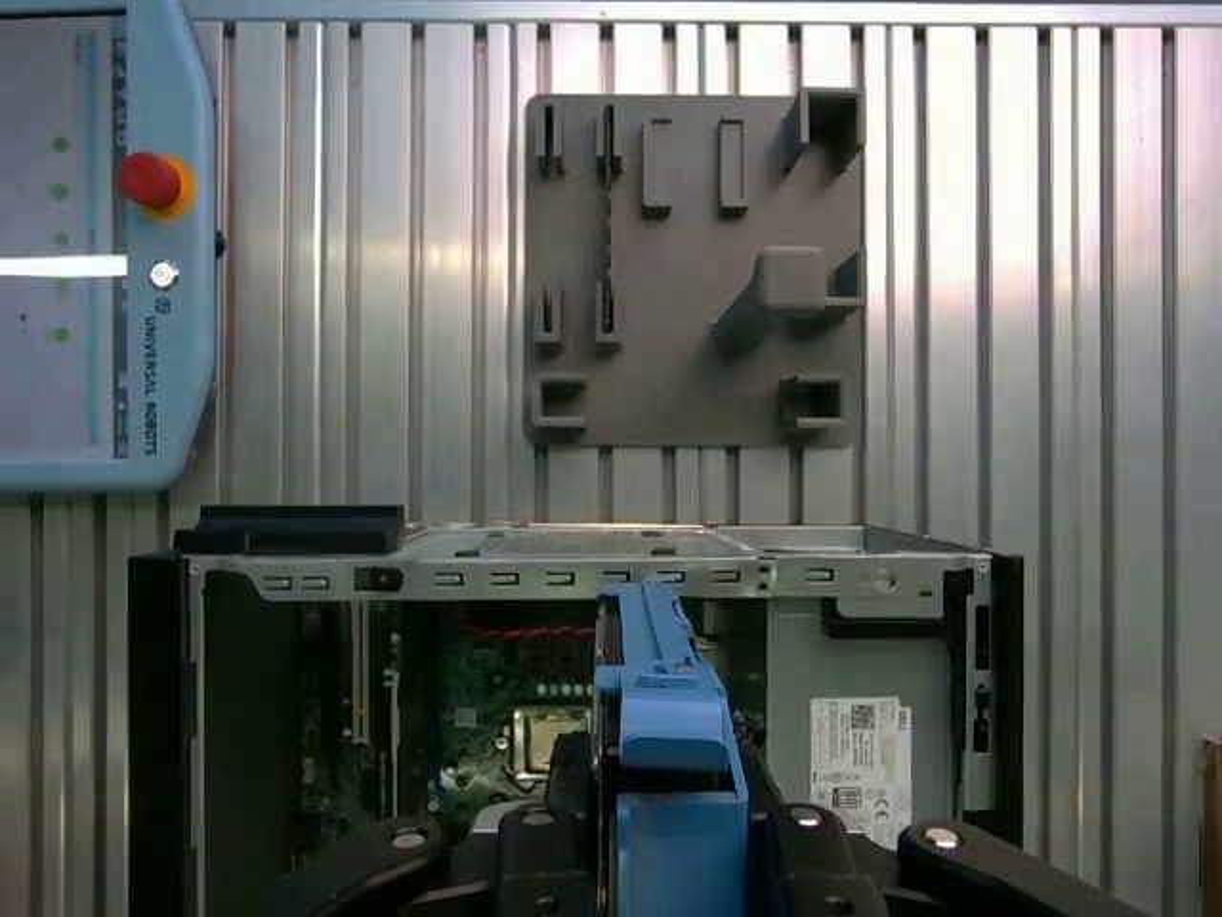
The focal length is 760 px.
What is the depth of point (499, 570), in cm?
30.0
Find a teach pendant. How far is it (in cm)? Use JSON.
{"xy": [96, 251], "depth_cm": 43.3}
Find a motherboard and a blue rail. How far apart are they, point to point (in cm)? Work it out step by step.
Motherboard: at (518, 717), depth ≈ 45.3 cm
Blue rail: at (659, 698), depth ≈ 13.3 cm
Offset across the image ≈ 12.5 cm
Depth offset = 45.3 − 13.3 = 32.0 cm
Total distance = √(offset across the image² + depth offset²) = √(12.5² + 32.0²) = 34.4 cm
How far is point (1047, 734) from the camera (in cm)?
47.4
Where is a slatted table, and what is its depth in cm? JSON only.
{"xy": [1070, 287], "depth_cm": 47.5}
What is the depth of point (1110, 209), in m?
0.475
